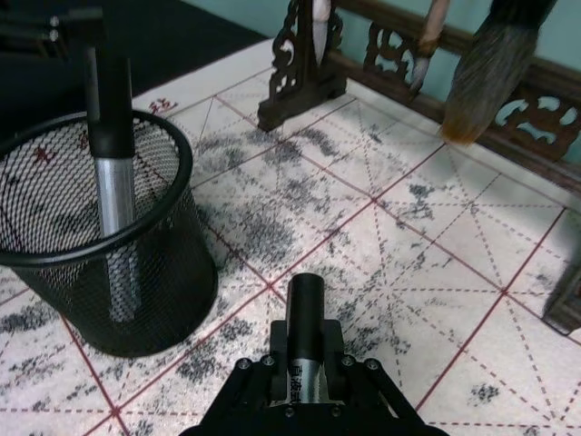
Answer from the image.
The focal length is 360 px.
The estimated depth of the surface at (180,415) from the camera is 0.171m.
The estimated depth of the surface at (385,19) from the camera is 0.231m.
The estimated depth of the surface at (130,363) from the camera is 0.187m.
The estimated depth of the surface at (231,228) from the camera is 0.244m.
